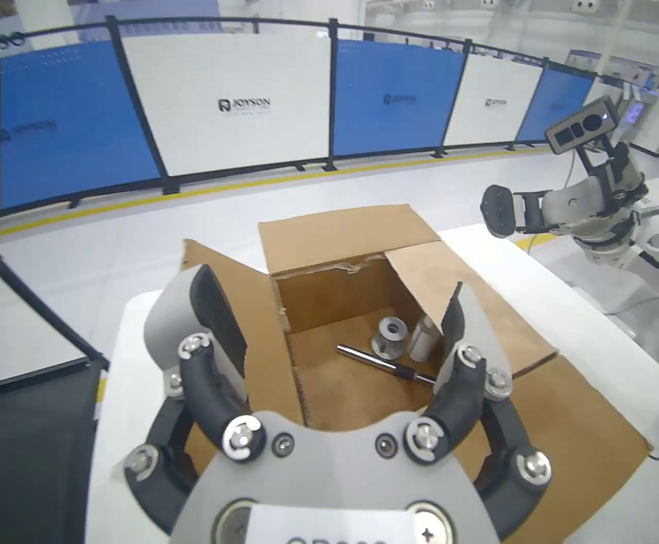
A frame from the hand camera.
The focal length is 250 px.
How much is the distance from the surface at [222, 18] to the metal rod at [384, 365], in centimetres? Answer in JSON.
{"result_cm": 240.9}
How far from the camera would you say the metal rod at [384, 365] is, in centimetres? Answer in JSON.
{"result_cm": 40.8}
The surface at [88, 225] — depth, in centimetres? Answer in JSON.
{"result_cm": 169.8}
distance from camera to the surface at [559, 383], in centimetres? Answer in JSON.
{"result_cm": 24.5}
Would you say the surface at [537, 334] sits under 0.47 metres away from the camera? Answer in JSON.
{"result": true}
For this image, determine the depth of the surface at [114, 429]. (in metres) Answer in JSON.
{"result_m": 0.335}
